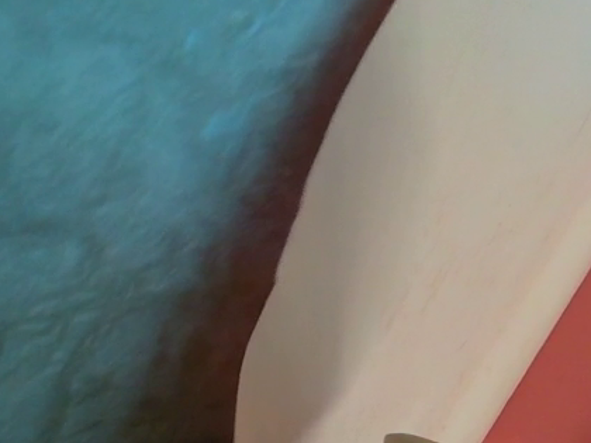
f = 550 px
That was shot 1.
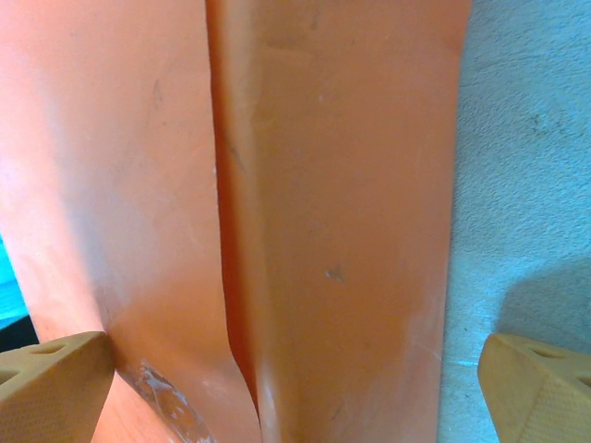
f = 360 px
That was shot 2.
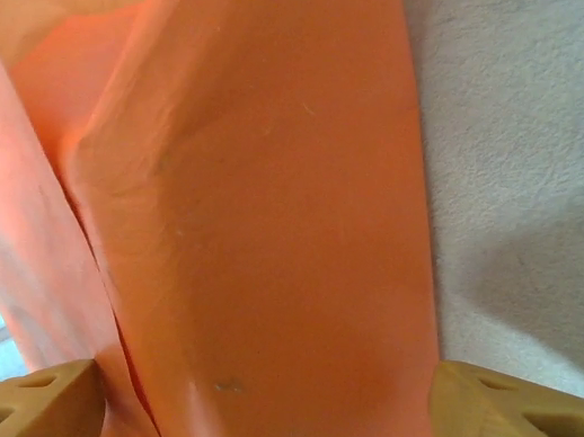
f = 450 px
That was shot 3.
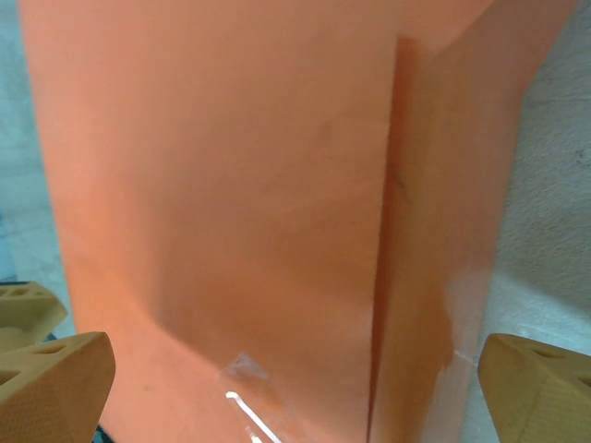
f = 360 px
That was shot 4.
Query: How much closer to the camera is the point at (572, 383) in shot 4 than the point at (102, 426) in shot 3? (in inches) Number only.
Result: 0.9
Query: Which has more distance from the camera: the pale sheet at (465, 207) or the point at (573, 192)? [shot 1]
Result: point at (573, 192)
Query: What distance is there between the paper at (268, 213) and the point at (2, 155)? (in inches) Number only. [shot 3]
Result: 2.2
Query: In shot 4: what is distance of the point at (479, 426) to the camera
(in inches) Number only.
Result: 5.0
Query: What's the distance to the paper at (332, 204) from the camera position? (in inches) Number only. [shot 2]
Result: 2.5
